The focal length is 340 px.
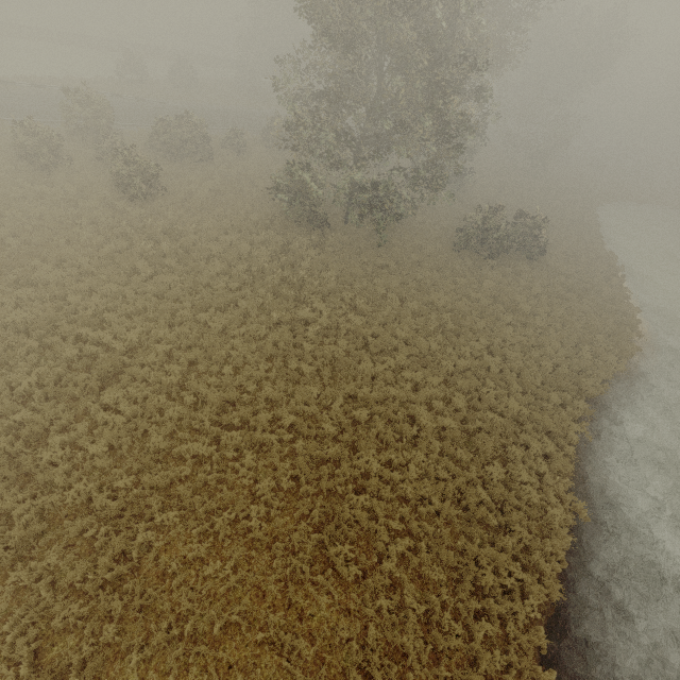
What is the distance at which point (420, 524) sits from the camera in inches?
408

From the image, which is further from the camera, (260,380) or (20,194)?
(20,194)

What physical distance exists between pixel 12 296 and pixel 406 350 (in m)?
16.1

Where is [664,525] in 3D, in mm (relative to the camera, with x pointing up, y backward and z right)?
(-6816, -12500, 11934)

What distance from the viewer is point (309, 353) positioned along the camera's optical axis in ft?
47.8

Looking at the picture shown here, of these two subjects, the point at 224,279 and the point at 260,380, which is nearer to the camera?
the point at 260,380

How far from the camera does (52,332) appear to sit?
12742 millimetres

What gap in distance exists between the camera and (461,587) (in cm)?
942

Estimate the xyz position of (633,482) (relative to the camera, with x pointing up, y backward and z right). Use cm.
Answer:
(-569, -1355, 1171)

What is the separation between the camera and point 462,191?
31.4 m

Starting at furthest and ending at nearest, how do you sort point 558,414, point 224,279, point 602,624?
point 224,279
point 558,414
point 602,624

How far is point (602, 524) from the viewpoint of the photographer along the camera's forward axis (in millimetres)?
11922

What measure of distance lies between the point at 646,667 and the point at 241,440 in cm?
1302

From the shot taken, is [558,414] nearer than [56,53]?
Yes

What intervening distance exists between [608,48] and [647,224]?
68.4ft

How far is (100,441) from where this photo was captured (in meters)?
10.2

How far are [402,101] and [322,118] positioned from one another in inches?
175

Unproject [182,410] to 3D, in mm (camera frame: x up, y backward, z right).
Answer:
(-2318, -11156, -5177)

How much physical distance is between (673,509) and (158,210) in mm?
28917

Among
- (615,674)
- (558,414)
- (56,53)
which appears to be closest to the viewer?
(615,674)
